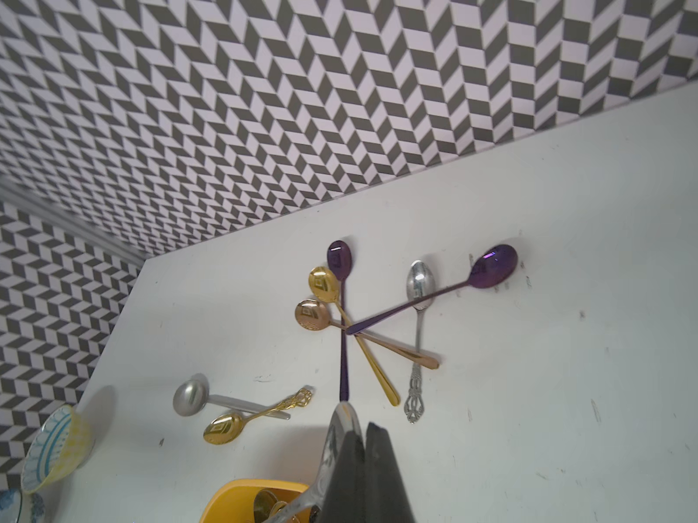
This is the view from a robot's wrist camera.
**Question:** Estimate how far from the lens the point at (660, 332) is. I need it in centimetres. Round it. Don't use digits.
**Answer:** twenty-five centimetres

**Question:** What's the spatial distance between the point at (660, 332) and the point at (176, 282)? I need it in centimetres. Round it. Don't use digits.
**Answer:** seventy-three centimetres

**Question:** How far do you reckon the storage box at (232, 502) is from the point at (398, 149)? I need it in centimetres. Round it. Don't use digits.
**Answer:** forty-five centimetres

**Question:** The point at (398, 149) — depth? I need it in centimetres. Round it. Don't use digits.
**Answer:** forty-three centimetres

